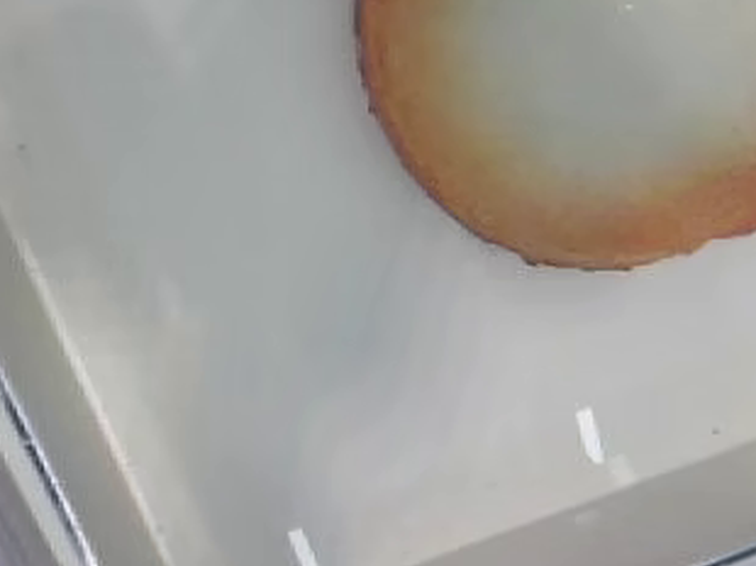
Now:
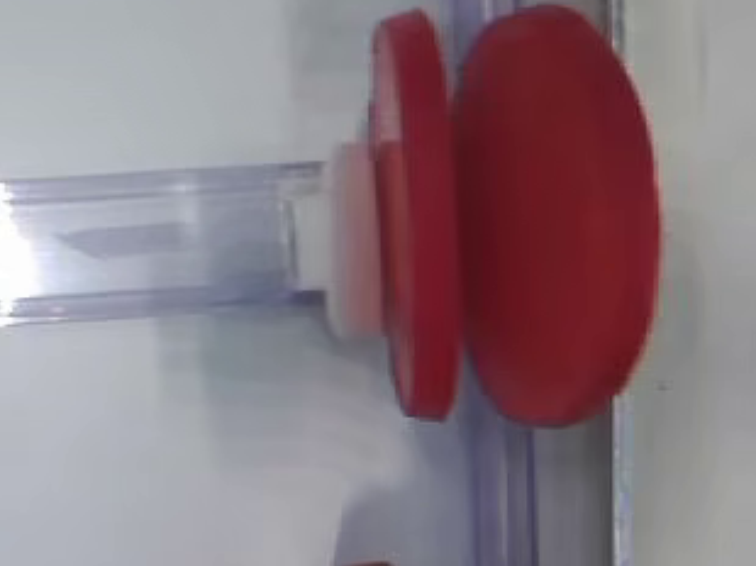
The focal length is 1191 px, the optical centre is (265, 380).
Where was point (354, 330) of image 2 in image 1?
out of view
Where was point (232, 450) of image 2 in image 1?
out of view
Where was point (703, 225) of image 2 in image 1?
out of view
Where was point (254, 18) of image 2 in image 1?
out of view
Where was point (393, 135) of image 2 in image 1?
out of view
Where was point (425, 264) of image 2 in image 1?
out of view
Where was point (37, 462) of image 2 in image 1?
out of view
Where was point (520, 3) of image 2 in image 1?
out of view
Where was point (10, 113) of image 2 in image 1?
out of view
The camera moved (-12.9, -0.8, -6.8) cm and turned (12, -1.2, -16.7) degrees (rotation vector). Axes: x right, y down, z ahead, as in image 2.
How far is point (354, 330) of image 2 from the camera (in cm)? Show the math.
Match in image 1: out of view, so can't triangulate
Depth by eye ≈ 24.8 cm
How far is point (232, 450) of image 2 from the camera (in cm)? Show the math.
Match in image 1: out of view, so can't triangulate
Depth by eye ≈ 29.9 cm
